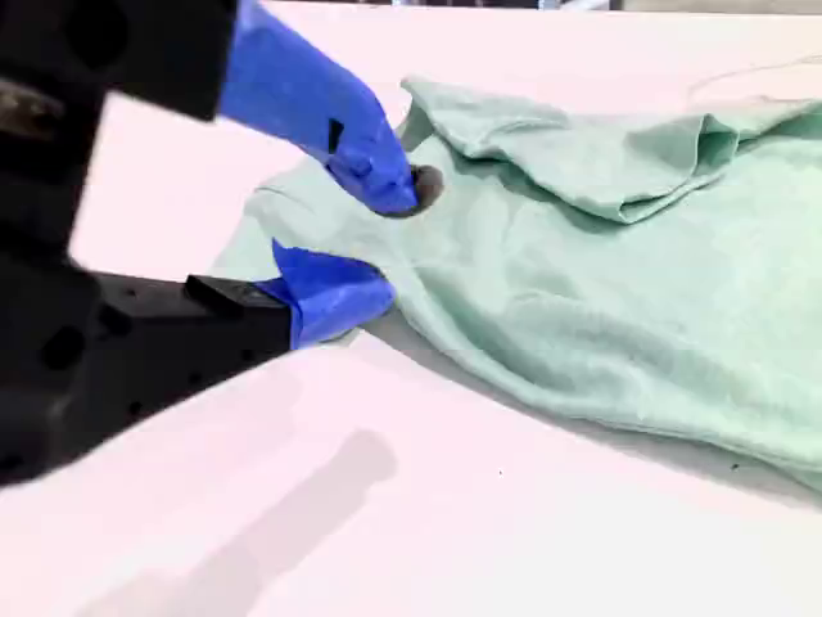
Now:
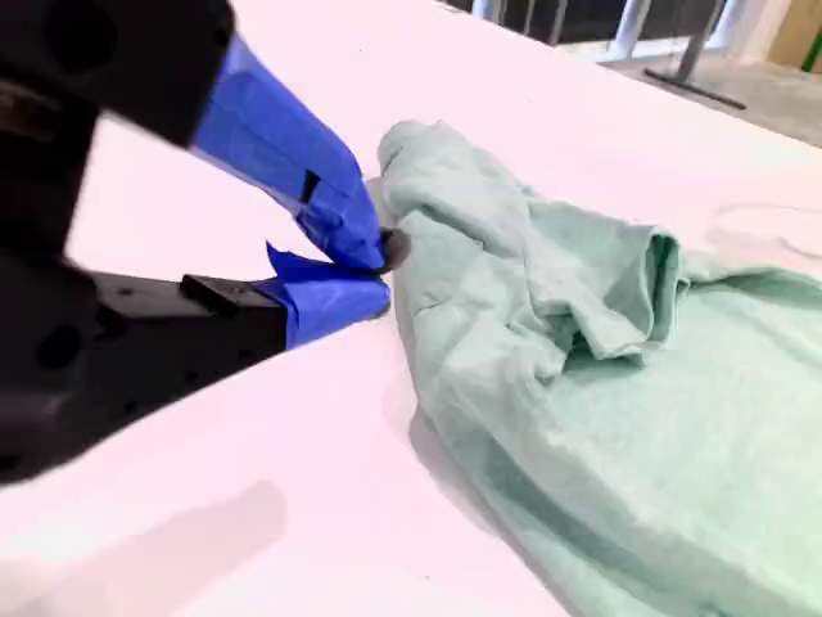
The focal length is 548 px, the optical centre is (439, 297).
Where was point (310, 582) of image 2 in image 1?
[358, 554]
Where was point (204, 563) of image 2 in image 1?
[244, 563]
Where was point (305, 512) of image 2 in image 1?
[336, 493]
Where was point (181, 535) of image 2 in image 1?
[214, 543]
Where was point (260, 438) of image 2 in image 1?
[274, 440]
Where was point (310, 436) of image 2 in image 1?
[324, 426]
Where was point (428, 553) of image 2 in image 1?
[471, 499]
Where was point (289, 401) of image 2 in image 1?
[295, 400]
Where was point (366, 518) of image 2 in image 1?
[400, 483]
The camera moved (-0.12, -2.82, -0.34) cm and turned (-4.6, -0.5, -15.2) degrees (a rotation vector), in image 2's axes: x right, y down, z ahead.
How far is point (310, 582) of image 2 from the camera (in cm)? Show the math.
Match in image 1: (358, 554)
Lens distortion: too large to triangulate
Depth ≈ 13.4 cm
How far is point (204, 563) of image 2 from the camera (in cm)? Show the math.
Match in image 1: (244, 563)
Lens distortion: too large to triangulate
Depth ≈ 13.6 cm
